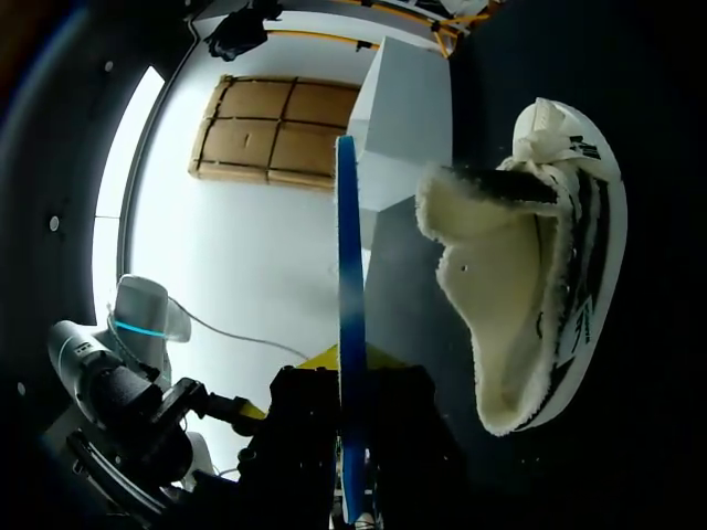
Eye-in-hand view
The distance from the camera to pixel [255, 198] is 136 cm.
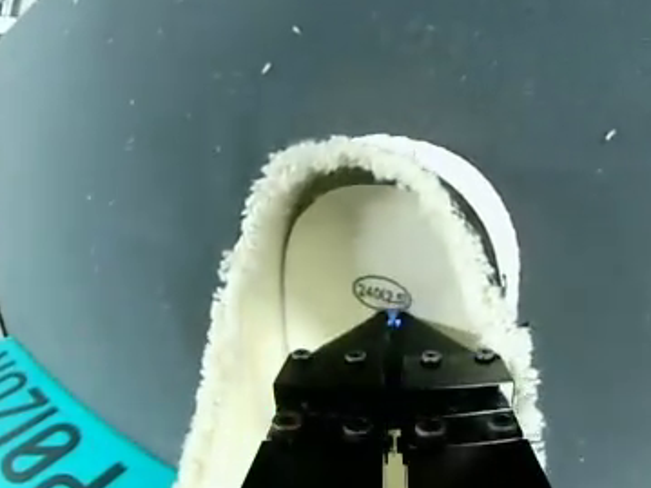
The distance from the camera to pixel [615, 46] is 8 cm.
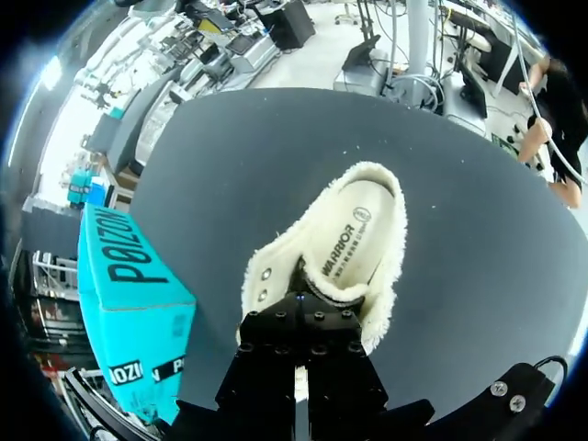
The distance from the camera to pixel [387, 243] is 14 cm.
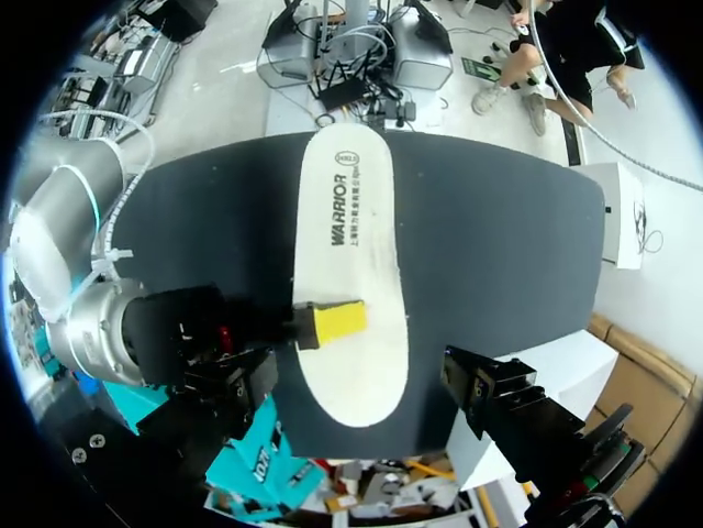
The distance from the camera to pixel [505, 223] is 31 cm.
